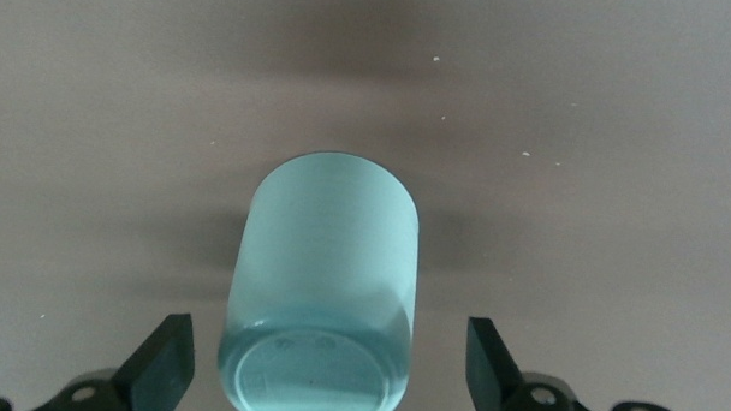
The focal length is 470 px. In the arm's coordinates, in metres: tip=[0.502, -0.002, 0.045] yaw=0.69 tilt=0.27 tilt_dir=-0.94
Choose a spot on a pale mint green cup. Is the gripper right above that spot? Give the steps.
Pale mint green cup: at (316, 346)
Spot straight below the gripper: (335, 328)
Error right in the image ≈ -0.002 m
Error up in the image ≈ 0.023 m, ignoring height (the point only appears below the landing spot because of the viewpoint)
Image right, in the arm's axes = (cos(yaw), sin(yaw)) = (cos(0.69), sin(0.69)) = (0.771, 0.637)
Image up, in the arm's axes = (-sin(yaw), cos(yaw)) = (-0.637, 0.771)
Move = error right × image right + error up × image up = -0.002 × (0.771, 0.637) + 0.023 × (-0.637, 0.771) = (-0.016, 0.016) m
Target = tip + move = (0.502, -0.002) + (-0.016, 0.016) = (0.486, 0.014) m
Length of the move = √((-0.016)² + 0.016²) = 0.023 m
Lined up (within 0.02 m)? 0.023 ≥ 0.02, so no
